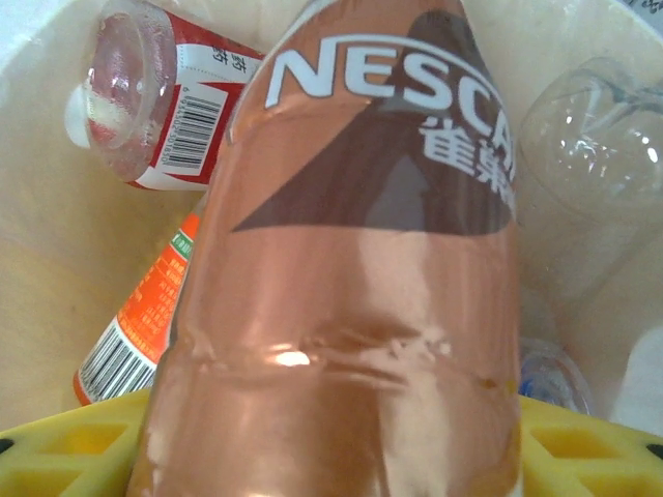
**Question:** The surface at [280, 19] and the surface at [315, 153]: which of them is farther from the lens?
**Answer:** the surface at [280, 19]

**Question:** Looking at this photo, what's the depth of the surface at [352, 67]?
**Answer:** 6.5 cm

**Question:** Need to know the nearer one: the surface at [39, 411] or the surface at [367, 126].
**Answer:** the surface at [367, 126]

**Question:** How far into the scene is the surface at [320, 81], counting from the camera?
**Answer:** 6.5 cm

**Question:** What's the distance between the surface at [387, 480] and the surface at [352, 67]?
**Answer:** 5.9 cm

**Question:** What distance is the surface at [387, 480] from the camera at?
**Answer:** 4.7 cm

